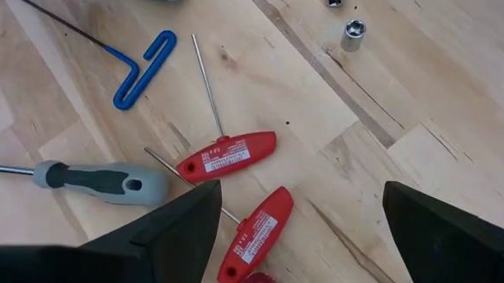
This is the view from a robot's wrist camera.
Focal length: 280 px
Relative to the gripper, the red screwdriver at column 236, row 151 is on the left.
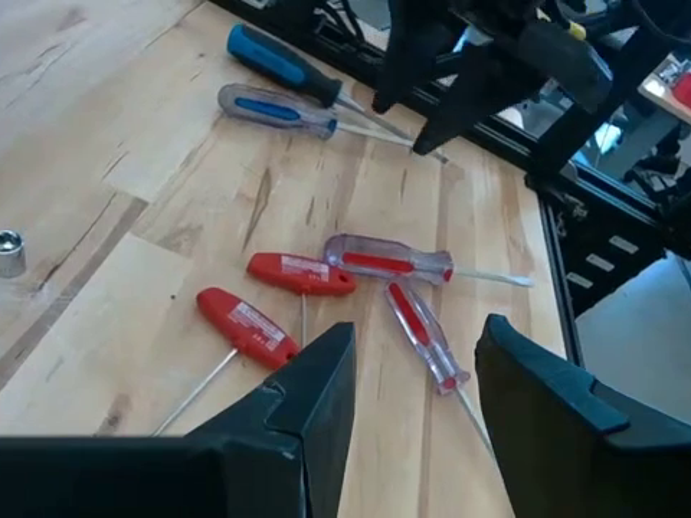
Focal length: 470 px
Relative to the gripper, the black-handled at column 256, row 49 is on the left.
